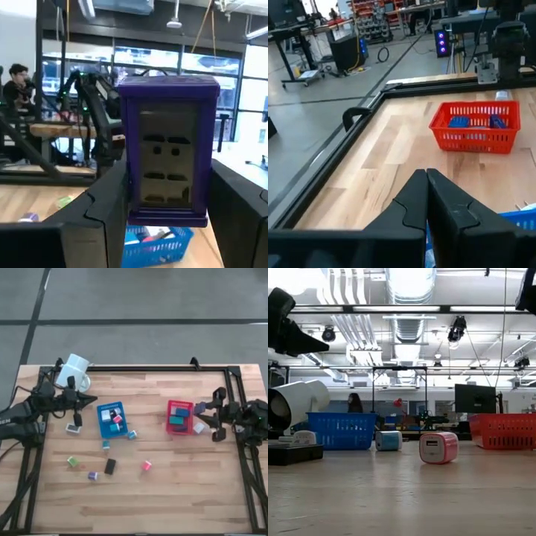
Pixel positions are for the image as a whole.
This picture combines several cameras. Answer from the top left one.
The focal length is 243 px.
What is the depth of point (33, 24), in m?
3.105
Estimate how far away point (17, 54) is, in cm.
311.8
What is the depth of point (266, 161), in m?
3.844
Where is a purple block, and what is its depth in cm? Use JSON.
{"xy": [167, 145], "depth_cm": 9.2}
